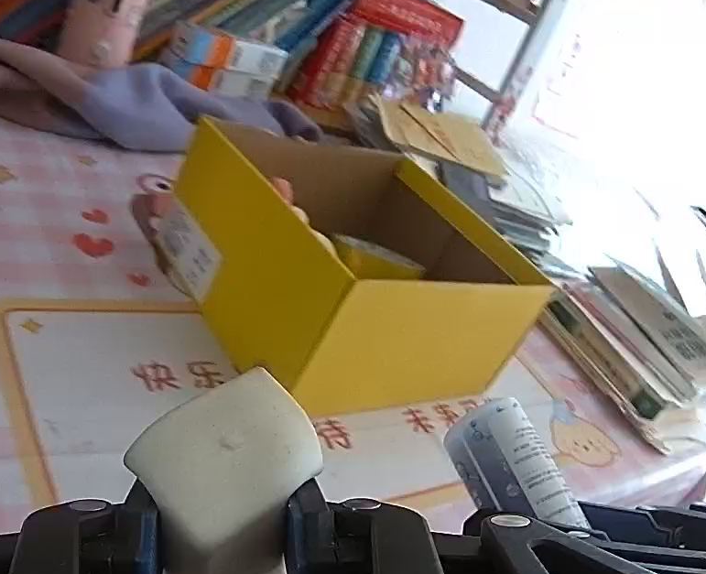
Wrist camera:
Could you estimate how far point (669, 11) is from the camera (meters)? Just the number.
1.64

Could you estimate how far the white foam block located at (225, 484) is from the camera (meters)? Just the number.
0.12

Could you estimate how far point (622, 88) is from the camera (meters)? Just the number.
1.72

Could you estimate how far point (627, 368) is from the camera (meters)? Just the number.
0.73

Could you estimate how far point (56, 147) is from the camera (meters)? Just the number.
0.63

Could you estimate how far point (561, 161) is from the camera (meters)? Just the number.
1.50

